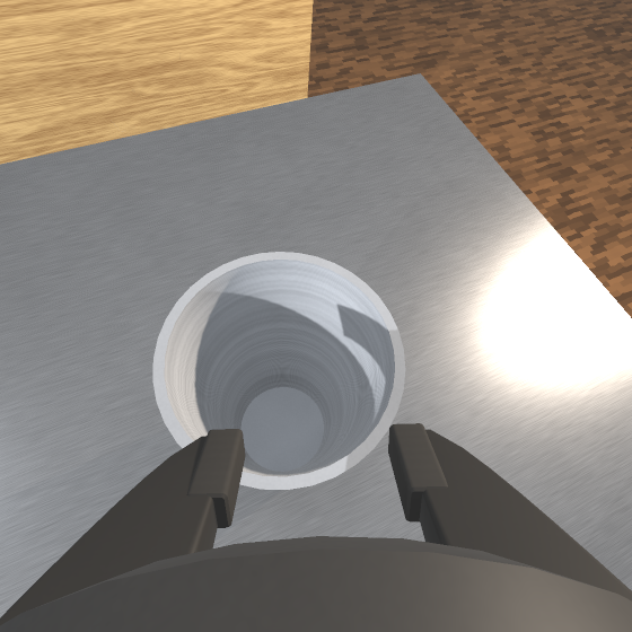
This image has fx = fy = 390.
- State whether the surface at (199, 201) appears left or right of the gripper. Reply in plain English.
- Left for the surface at (199, 201).
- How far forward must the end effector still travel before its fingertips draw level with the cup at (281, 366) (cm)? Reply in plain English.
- The cup at (281, 366): 10.0 centimeters.
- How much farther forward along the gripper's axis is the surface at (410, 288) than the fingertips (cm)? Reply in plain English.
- Something like 17.3 centimeters.
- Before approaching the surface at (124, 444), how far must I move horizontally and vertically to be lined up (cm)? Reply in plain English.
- 9.6 centimeters left and 8.1 centimeters down, roughly.
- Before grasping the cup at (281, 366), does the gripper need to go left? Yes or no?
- yes
